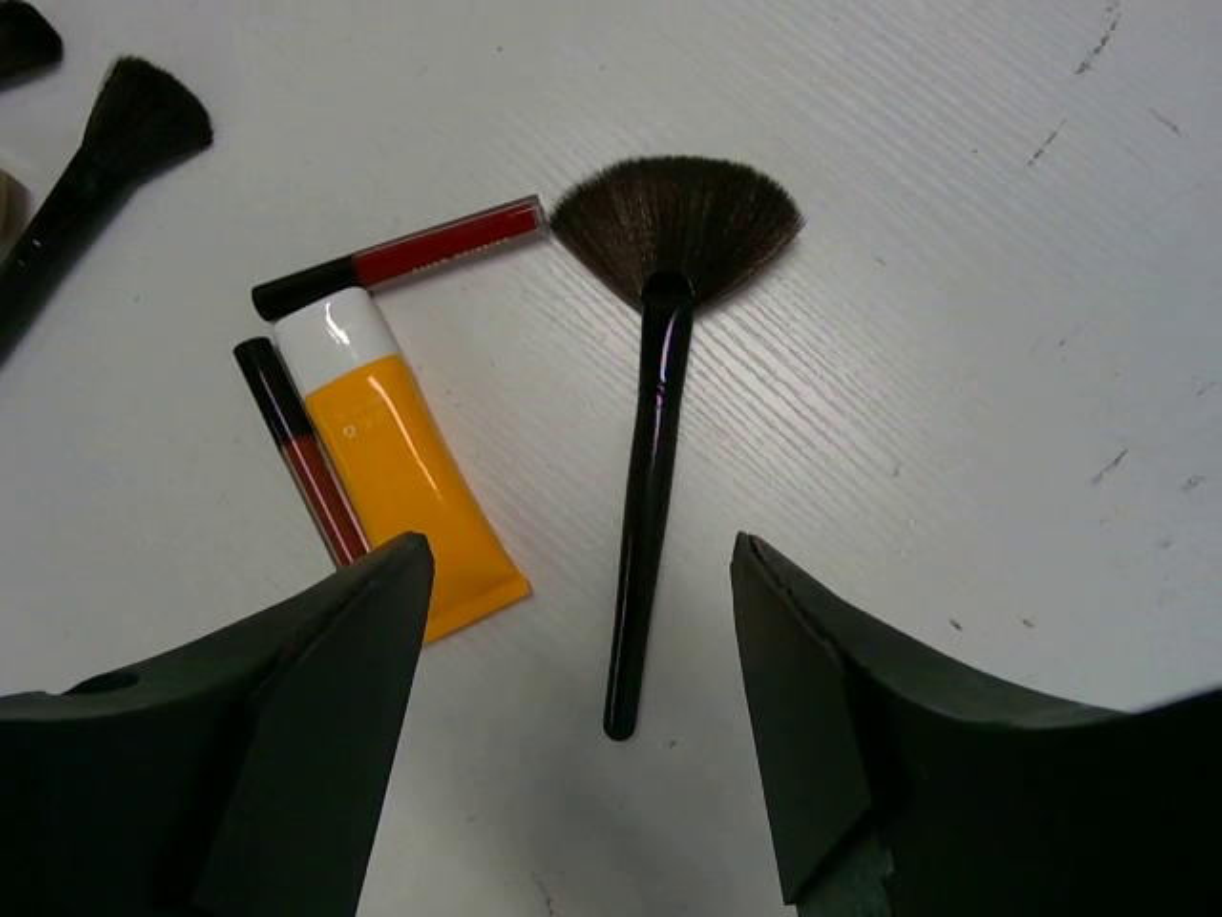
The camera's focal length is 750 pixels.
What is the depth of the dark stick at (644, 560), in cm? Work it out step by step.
True span ≈ 14.9 cm
Endpoints: (629, 735), (670, 271)
Span in the image = √((670 − 629)² + (735 − 271)²) = 466 px
Depth = focal length × true span ÷ span in the image = 750 × 14.9 ÷ 466 = 24.0 cm
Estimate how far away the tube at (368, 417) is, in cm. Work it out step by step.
True span ≈ 11.6 cm
Endpoints: (308, 306), (478, 618)
Span in the image = √((478 − 308)² + (618 − 306)²) = 355 px
Depth = focal length × true span ÷ span in the image = 750 × 11.6 ÷ 355 = 24.5 cm
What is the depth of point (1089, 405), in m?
0.23
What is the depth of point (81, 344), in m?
0.27
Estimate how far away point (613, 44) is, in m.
0.25
